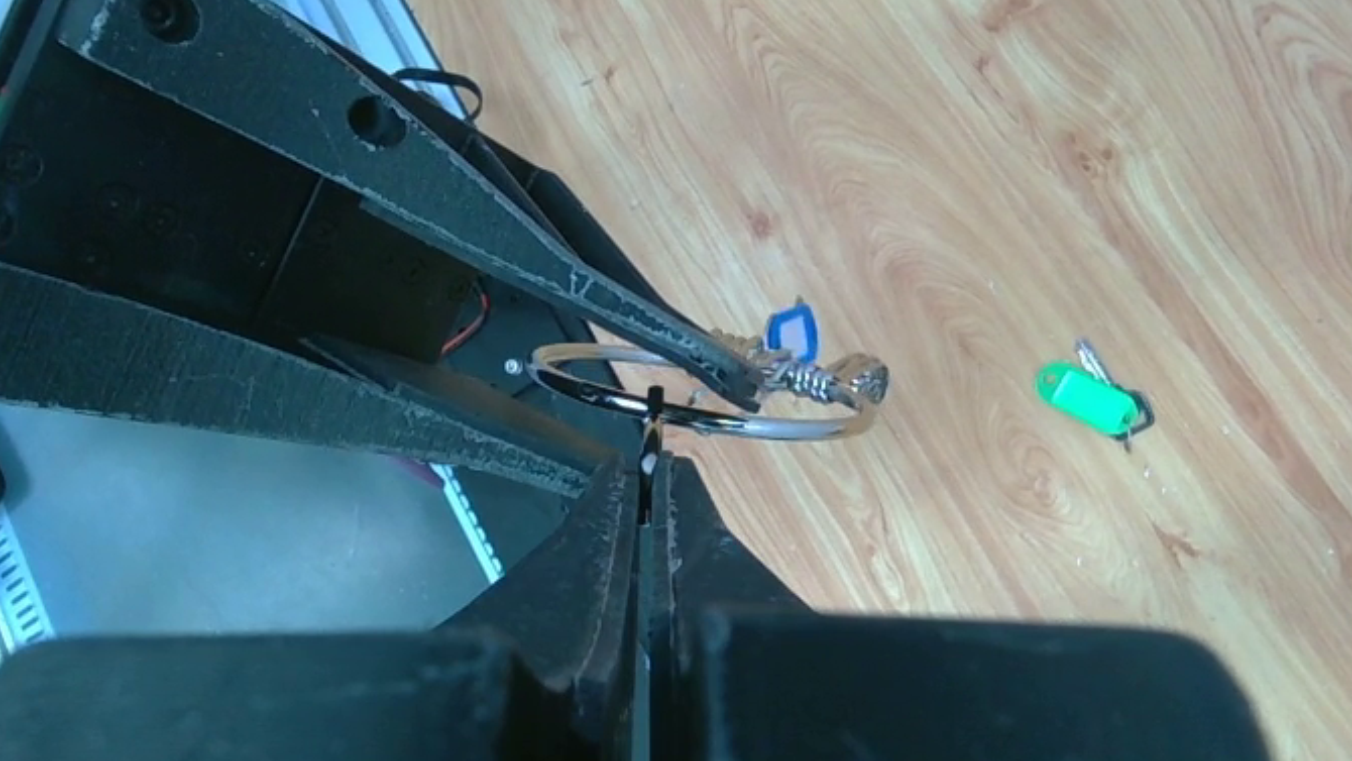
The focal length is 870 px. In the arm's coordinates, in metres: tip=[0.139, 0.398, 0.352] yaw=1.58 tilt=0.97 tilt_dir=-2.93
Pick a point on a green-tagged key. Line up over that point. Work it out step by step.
Green-tagged key: pixel (1088, 398)
Going straight down, the gripper lands at: (815, 434)
Offset right in the image ≈ 0.134 m
Offset up in the image ≈ 0.018 m
Image right, in the arm's axes = (cos(yaw), sin(yaw)) = (cos(1.58), sin(1.58)) = (-0.009, 1.000)
Image up, in the arm's axes = (-sin(yaw), cos(yaw)) = (-1.000, -0.009)
Move = offset right * image right + offset up * image up = 0.134 * (-0.009, 1.000) + 0.018 * (-1.000, -0.009) = (-0.019, 0.134) m
New position = tip + move = (0.139, 0.398) + (-0.019, 0.134) = (0.120, 0.532) m
Distance to move = sqrt((-0.019)^2 + 0.134^2) = 0.135 m
Lined up before moving (within 0.02 m)? 0.135 >= 0.02, so no
